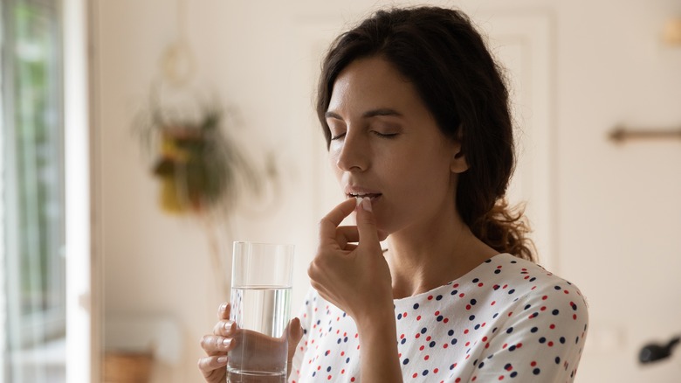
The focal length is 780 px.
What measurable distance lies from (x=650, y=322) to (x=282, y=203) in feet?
6.35

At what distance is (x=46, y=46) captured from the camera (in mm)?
3068

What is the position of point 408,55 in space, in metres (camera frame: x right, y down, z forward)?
(0.10, -0.21, 1.18)

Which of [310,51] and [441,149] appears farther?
[310,51]

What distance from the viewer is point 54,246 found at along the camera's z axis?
3.12 metres

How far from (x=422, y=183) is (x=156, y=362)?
328 cm

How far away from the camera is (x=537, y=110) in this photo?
12.8 feet

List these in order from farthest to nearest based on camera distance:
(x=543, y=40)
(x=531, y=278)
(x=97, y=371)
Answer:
(x=543, y=40) > (x=97, y=371) > (x=531, y=278)

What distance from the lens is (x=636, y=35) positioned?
388cm

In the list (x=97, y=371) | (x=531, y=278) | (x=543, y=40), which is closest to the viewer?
(x=531, y=278)

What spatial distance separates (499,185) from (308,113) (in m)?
2.84

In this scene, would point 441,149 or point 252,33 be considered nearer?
point 441,149

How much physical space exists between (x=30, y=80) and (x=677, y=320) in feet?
10.2

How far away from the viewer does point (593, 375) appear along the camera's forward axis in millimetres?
3838

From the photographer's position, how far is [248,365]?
1.12 meters

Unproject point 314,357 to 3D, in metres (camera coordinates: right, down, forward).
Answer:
(-0.04, 0.29, 1.35)

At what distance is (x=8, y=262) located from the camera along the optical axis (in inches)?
109

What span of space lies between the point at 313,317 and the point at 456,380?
0.44m

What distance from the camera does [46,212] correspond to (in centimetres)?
307

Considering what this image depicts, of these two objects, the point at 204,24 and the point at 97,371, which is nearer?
the point at 97,371

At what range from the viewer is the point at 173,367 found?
13.6ft

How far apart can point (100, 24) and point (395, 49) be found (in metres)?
3.42

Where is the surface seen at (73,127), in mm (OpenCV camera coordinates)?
(-1091, -262, 3180)
